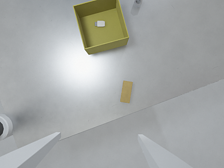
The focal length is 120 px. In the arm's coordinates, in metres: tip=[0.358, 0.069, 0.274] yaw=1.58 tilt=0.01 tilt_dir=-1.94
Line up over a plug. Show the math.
Plug: pixel (100, 24)
Spot straight below the gripper: (108, 99)
Gap right in the image ≈ -0.035 m
Gap up in the image ≈ 0.258 m
Image right, in the arm's axes = (cos(yaw), sin(yaw)) = (cos(1.58), sin(1.58)) = (-0.009, 1.000)
Image up, in the arm's axes = (-sin(yaw), cos(yaw)) = (-1.000, -0.009)
Move = gap right × image right + gap up × image up = -0.035 × (-0.009, 1.000) + 0.258 × (-1.000, -0.009) = (-0.258, -0.037) m
New position = tip + move = (0.358, 0.069) + (-0.258, -0.037) = (0.100, 0.032) m
Length of the move = √((-0.258)² + (-0.037)²) = 0.261 m
Lined up before moving (within 0.02 m)? 0.261 ≥ 0.02, so no
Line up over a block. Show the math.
Block: pixel (126, 92)
Spot straight below the gripper: (108, 99)
Gap right in the image ≈ 0.058 m
Gap up in the image ≈ 0.027 m
Image right, in the arm's axes = (cos(yaw), sin(yaw)) = (cos(1.58), sin(1.58)) = (-0.009, 1.000)
Image up, in the arm's axes = (-sin(yaw), cos(yaw)) = (-1.000, -0.009)
Move = gap right × image right + gap up × image up = 0.058 × (-0.009, 1.000) + 0.027 × (-1.000, -0.009) = (-0.028, 0.058) m
New position = tip + move = (0.358, 0.069) + (-0.028, 0.058) = (0.330, 0.127) m
Length of the move = √((-0.028)² + 0.058²) = 0.064 m
Lined up before moving (within 0.02 m)? 0.064 ≥ 0.02, so no
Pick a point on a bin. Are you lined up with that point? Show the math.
Bin: pixel (105, 33)
Spot straight below the gripper: (108, 99)
Gap right in the image ≈ -0.017 m
Gap up in the image ≈ 0.230 m
Image right, in the arm's axes = (cos(yaw), sin(yaw)) = (cos(1.58), sin(1.58)) = (-0.009, 1.000)
Image up, in the arm's axes = (-sin(yaw), cos(yaw)) = (-1.000, -0.009)
Move = gap right × image right + gap up × image up = -0.017 × (-0.009, 1.000) + 0.230 × (-1.000, -0.009) = (-0.230, -0.019) m
New position = tip + move = (0.358, 0.069) + (-0.230, -0.019) = (0.128, 0.050) m
Length of the move = √((-0.230)² + (-0.019)²) = 0.231 m
Lined up (within 0.02 m)? 0.231 ≥ 0.02, so no
